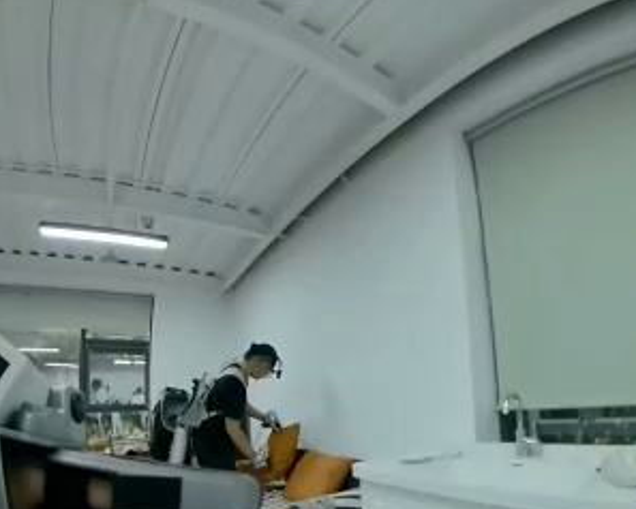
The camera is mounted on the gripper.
[INFO] sensor-to-point at (339, 259) distance: 2.4 meters
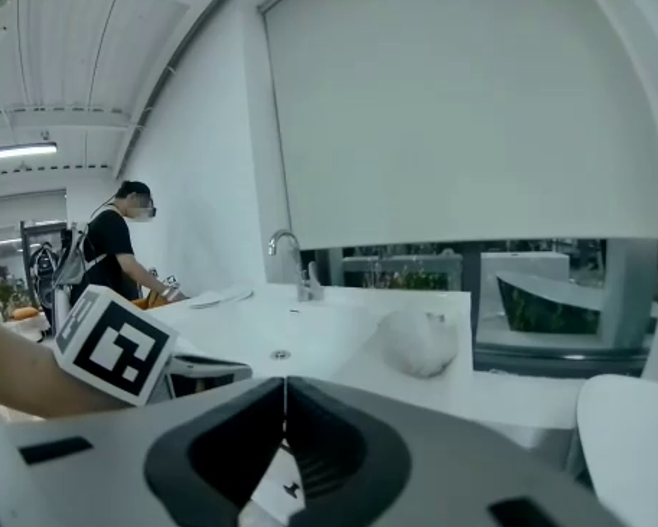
[INFO] sensor-to-faucet at (303, 289) distance: 0.8 meters
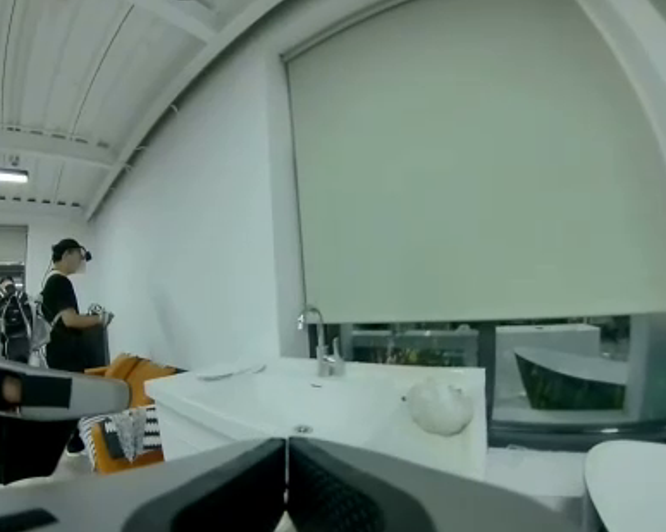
[INFO] sensor-to-point at (260, 372) distance: 1.0 meters
